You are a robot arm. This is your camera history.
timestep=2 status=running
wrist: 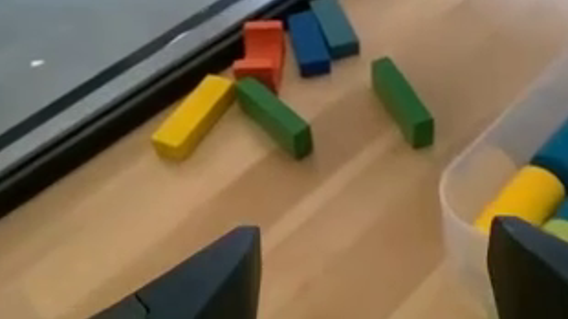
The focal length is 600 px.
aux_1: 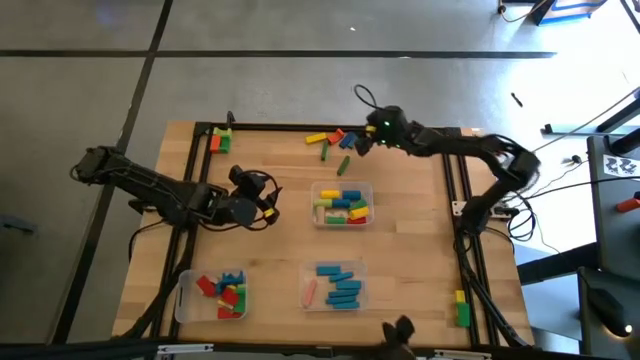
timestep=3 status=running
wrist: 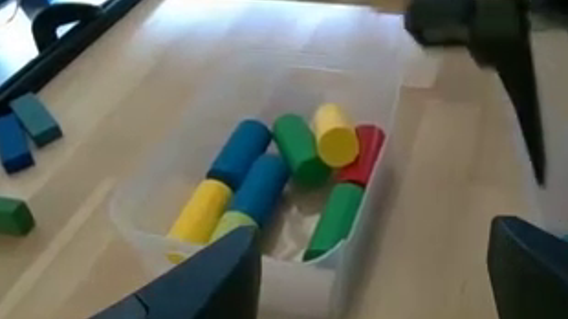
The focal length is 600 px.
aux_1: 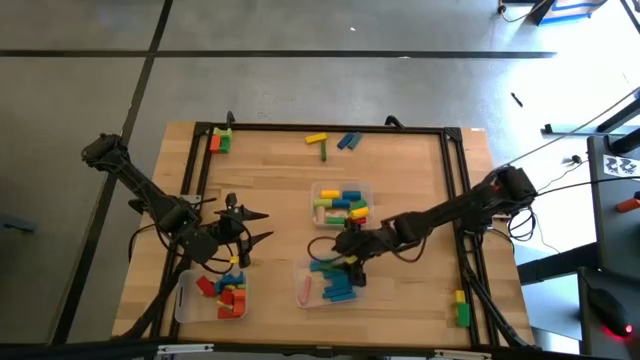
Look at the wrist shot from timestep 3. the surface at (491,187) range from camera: 44 cm
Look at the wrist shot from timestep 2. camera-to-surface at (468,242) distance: 27 cm
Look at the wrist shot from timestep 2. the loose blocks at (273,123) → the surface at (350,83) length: 8 cm
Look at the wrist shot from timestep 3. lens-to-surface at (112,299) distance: 40 cm
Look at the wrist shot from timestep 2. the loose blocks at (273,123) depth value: 41 cm
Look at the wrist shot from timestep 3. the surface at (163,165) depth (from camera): 49 cm
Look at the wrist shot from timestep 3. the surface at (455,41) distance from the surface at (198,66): 37 cm
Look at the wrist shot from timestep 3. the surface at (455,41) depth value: 29 cm
